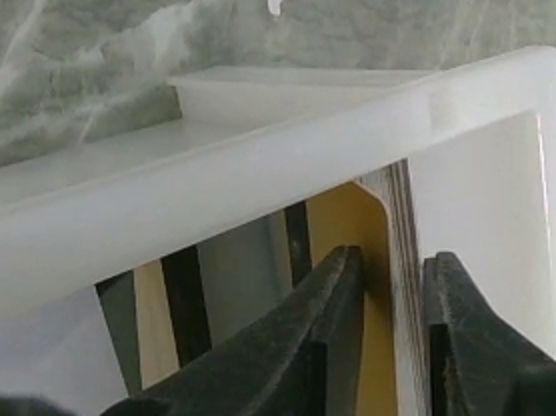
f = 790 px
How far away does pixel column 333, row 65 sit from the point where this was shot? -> 8.2 inches
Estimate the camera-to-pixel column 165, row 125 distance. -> 7.1 inches
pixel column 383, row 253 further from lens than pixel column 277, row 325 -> yes
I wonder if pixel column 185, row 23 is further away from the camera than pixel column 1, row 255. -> yes
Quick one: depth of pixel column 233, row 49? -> 7.5 inches
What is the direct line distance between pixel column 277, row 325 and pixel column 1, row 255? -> 1.4 inches
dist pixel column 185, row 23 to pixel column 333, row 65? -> 1.7 inches
